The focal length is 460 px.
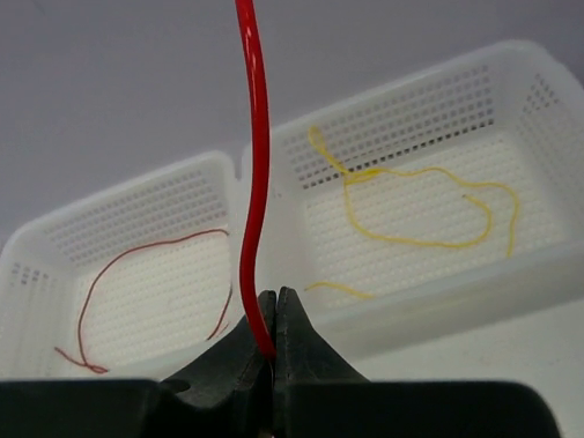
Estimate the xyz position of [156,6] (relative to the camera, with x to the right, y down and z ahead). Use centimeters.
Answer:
(-12.6, -19.8, 43.4)

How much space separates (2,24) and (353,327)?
448 millimetres

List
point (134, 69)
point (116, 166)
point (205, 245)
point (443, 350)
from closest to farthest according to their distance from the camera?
point (443, 350) → point (134, 69) → point (116, 166) → point (205, 245)

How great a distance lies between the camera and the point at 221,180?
0.57 m

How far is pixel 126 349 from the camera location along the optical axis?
1.865 ft

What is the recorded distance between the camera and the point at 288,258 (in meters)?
0.51

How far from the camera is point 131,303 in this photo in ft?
1.99

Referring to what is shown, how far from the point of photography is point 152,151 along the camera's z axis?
566mm

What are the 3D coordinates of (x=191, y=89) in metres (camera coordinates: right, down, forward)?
(-0.110, -0.141, 0.507)

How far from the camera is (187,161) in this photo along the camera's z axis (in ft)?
1.88

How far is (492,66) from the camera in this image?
50.5 centimetres

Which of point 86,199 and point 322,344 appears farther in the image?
point 86,199

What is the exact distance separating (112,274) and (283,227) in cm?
27.9

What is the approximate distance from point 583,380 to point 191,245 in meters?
0.47

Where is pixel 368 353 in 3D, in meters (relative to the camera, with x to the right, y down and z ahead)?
(0.078, 0.138, 0.463)

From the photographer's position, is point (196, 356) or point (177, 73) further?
point (177, 73)

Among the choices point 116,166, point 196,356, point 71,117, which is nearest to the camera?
point 196,356

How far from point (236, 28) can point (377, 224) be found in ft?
0.86

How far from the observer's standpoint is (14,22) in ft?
1.40

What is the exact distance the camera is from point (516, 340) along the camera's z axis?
42.1 cm

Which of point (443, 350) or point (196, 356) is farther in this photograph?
point (443, 350)

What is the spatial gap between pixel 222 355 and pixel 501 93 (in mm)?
530

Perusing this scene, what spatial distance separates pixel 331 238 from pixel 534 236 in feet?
0.73
